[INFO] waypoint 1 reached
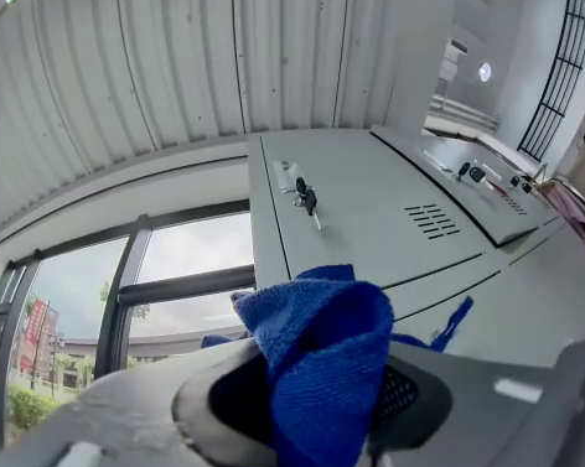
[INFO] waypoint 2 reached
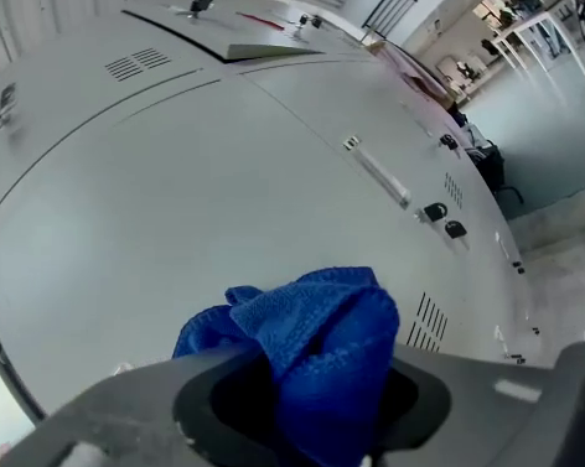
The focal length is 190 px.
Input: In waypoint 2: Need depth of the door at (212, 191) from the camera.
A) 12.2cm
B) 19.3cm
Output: A)
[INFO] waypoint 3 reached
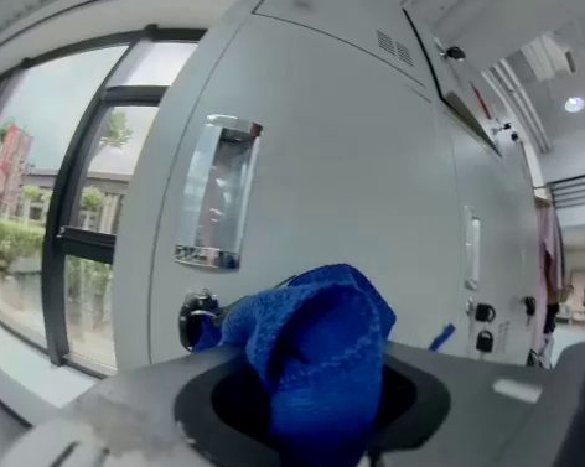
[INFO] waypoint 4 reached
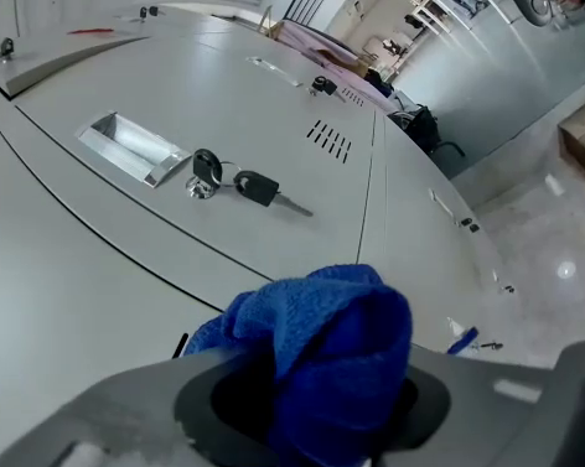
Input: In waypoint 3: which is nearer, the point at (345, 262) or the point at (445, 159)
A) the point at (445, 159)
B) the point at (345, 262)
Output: B)
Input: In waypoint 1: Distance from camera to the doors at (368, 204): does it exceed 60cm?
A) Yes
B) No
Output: B)
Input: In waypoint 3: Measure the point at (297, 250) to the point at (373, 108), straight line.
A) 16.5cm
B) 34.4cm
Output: A)
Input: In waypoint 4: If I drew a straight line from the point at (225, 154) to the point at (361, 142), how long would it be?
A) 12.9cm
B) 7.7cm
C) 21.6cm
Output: C)
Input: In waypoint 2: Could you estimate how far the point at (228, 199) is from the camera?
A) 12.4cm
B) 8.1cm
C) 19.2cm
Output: A)
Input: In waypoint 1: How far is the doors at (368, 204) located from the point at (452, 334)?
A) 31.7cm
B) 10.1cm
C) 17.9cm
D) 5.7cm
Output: C)
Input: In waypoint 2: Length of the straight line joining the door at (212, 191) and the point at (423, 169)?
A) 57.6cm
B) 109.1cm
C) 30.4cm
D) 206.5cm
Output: C)
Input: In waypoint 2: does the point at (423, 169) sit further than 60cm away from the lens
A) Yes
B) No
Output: B)
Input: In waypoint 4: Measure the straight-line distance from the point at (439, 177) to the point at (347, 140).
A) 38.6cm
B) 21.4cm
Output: A)
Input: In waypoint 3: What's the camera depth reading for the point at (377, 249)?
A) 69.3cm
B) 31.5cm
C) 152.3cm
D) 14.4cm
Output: D)
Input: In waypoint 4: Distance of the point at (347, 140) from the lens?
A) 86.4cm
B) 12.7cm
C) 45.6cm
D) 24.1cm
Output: D)
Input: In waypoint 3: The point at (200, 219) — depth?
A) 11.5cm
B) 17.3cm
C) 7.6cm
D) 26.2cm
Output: A)
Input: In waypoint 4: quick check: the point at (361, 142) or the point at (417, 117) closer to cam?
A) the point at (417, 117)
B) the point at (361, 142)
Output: B)
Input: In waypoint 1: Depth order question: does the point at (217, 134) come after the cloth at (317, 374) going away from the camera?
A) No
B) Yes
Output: B)
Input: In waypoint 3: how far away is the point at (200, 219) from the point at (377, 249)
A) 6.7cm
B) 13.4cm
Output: B)
